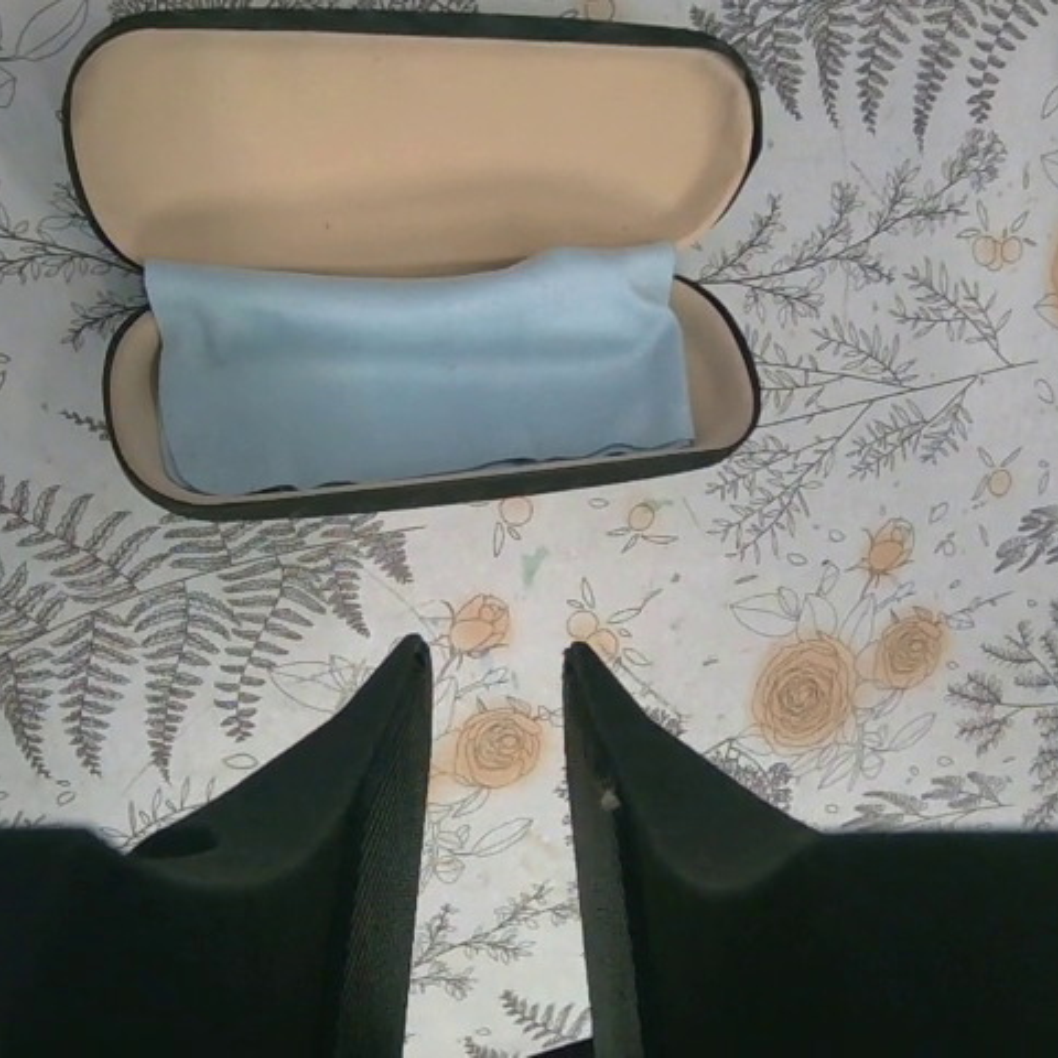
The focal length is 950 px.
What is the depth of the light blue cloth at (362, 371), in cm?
24.2
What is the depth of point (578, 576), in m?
0.28
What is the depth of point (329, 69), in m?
0.21
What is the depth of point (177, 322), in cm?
23.2
